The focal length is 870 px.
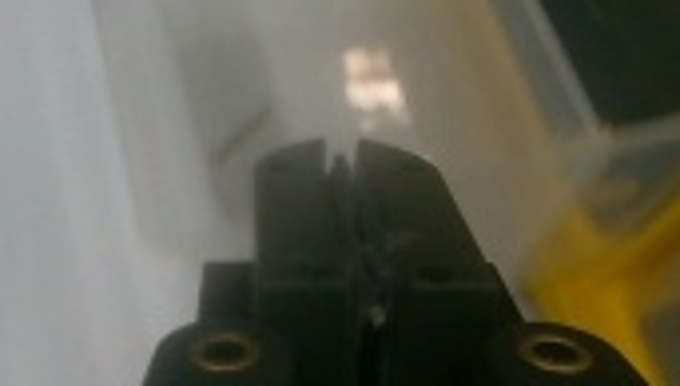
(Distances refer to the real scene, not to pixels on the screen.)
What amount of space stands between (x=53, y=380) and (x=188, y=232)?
115 millimetres

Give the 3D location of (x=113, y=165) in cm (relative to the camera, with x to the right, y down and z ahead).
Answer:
(-6.7, -0.8, 24.9)

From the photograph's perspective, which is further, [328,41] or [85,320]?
[328,41]

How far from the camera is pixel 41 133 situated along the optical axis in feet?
0.82

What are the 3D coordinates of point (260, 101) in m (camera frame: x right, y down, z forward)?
(-0.025, -0.028, 0.265)

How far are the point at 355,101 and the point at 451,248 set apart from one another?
0.19 meters

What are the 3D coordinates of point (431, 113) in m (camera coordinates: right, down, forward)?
(0.027, -0.024, 0.268)

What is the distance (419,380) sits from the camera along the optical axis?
0.257 ft

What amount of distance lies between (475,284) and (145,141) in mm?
81

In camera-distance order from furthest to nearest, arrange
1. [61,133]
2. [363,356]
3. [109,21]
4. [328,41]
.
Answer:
1. [328,41]
2. [61,133]
3. [109,21]
4. [363,356]

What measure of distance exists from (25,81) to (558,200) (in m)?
0.17

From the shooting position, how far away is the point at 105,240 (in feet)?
0.78

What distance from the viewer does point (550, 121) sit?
17.8 cm

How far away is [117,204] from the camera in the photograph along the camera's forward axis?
24.3 centimetres

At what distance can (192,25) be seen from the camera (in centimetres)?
27.4

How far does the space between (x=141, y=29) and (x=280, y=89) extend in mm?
120

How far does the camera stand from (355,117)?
267mm

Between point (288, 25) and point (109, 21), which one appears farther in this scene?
point (288, 25)

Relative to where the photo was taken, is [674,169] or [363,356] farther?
[674,169]

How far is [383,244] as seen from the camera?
83mm

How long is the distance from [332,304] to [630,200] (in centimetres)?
11.9

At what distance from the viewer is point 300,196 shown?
0.09 meters

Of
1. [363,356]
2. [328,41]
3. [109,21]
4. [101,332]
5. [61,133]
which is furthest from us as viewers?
[328,41]
